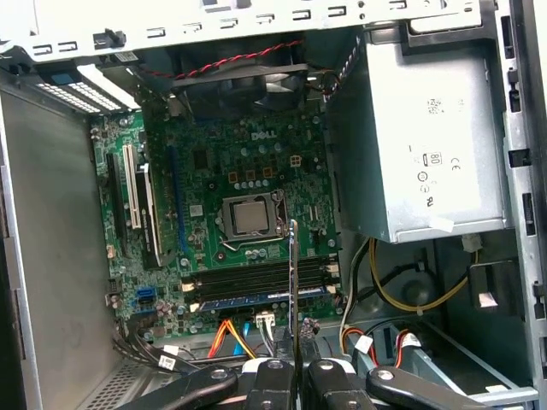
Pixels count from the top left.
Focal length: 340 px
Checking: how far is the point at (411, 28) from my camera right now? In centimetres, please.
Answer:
about 20.8cm
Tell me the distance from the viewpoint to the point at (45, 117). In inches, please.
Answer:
about 11.6in
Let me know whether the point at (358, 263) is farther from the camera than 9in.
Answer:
yes
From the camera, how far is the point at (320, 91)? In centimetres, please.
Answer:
about 33.1cm
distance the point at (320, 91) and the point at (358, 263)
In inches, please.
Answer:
about 7.0in
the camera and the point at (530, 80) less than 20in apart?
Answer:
yes
